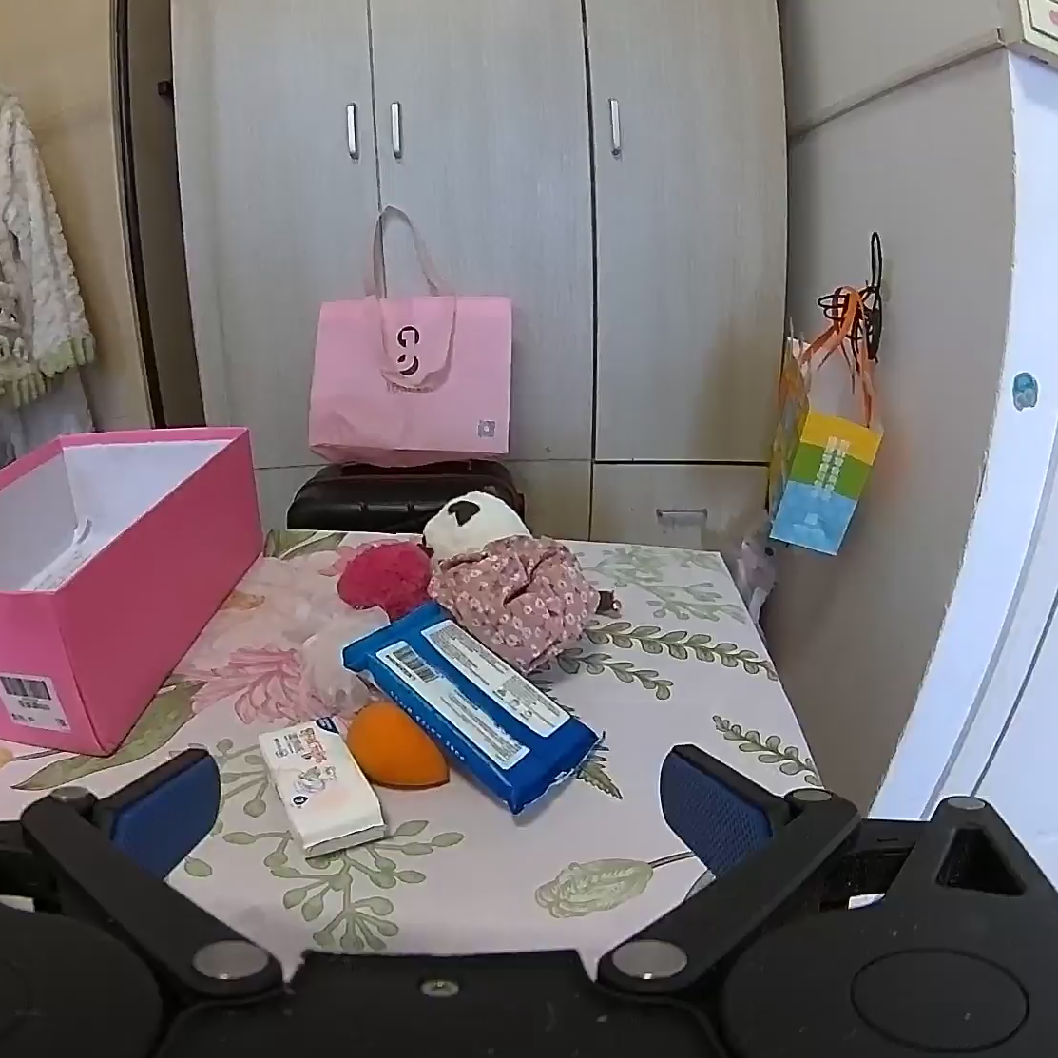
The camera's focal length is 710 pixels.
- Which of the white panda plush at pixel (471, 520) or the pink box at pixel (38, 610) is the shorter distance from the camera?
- The pink box.
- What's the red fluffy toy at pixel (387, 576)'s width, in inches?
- 2 in.
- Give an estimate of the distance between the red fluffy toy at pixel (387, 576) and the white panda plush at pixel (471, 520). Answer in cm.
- 8 cm.
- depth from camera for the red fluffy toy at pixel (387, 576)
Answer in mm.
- 450 mm.
